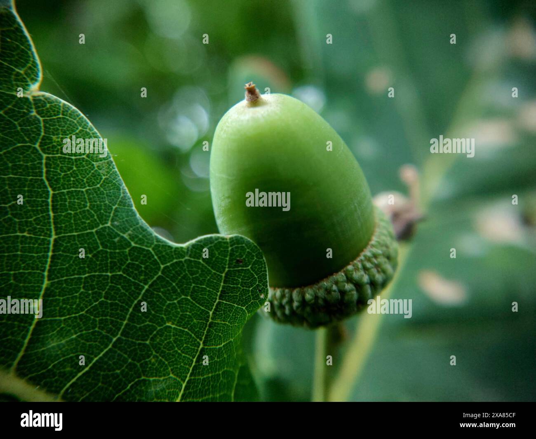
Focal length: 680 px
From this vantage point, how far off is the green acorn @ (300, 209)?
6.7 centimetres.
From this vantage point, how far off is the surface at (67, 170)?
6.8 centimetres.
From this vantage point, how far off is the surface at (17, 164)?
6.7 centimetres.
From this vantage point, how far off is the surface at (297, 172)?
6.6 centimetres.
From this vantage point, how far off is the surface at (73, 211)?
6.8 centimetres.
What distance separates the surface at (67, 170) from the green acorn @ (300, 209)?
2.3 centimetres.
